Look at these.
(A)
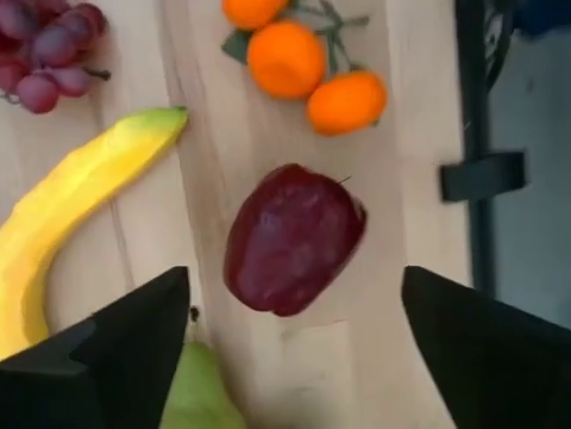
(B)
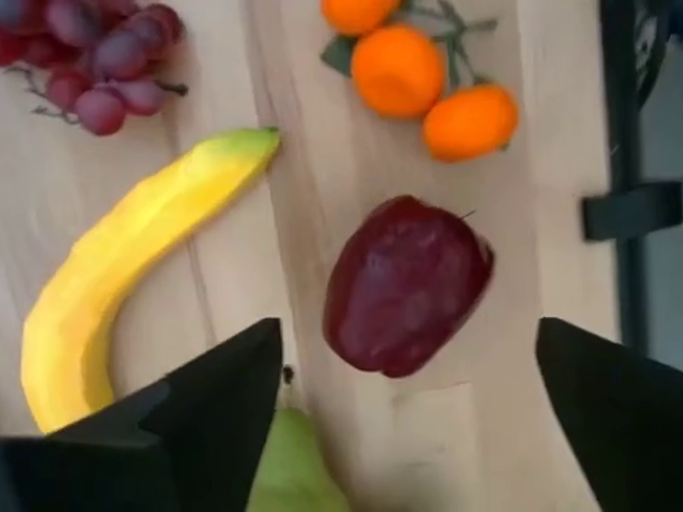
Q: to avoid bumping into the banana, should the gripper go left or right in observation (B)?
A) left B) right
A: B) right
